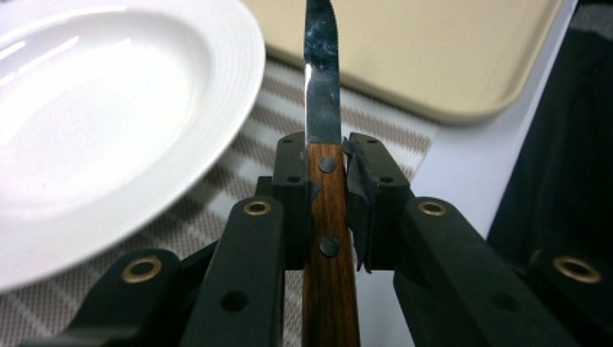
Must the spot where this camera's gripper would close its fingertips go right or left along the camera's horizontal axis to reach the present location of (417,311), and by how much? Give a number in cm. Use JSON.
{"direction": "right", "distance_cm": 2.0}

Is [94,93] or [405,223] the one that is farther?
[94,93]

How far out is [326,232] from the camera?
90 mm

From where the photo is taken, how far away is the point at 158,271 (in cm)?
6.1

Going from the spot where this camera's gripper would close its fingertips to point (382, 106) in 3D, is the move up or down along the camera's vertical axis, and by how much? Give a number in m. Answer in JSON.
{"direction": "up", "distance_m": 0.033}

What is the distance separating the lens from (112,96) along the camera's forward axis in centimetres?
19.0

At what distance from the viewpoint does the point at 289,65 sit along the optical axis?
203 millimetres

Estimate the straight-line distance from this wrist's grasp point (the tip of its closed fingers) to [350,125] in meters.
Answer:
0.069

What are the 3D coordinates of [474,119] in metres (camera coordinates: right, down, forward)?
(0.086, -0.028, 0.160)

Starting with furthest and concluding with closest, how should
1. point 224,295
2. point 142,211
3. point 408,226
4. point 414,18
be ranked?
point 414,18
point 142,211
point 408,226
point 224,295

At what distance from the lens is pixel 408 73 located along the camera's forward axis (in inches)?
7.41

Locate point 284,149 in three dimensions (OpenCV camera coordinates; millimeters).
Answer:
(-7, -8, 102)

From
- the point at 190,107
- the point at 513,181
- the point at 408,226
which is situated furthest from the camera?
the point at 190,107

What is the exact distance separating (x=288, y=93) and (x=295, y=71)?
0.78 inches

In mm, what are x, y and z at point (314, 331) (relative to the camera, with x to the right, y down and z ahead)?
(2, 40, 78)

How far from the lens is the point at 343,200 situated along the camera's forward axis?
9.6 centimetres

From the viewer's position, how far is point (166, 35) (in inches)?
7.84

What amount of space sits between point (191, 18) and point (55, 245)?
146 millimetres

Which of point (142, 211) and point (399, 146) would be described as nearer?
point (142, 211)

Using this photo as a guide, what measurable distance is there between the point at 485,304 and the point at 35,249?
139 mm

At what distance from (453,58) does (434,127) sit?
0.060 m

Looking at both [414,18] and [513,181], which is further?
[414,18]

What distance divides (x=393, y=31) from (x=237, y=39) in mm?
109

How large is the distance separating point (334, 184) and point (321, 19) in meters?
0.079

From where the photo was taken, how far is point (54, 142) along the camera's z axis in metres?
0.172

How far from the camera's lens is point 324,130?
0.108 meters

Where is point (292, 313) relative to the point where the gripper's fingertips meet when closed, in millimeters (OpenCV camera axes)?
(-10, 58, 12)
